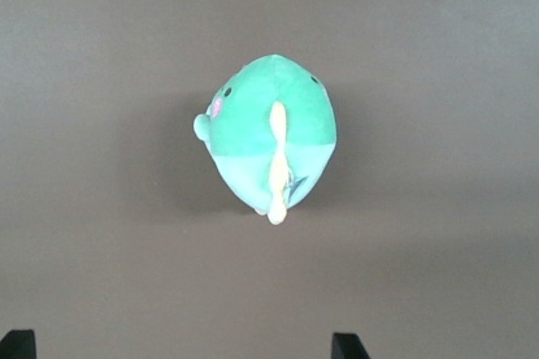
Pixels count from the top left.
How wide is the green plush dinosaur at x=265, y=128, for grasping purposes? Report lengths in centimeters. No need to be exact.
10
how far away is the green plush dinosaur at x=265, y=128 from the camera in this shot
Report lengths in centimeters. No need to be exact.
37
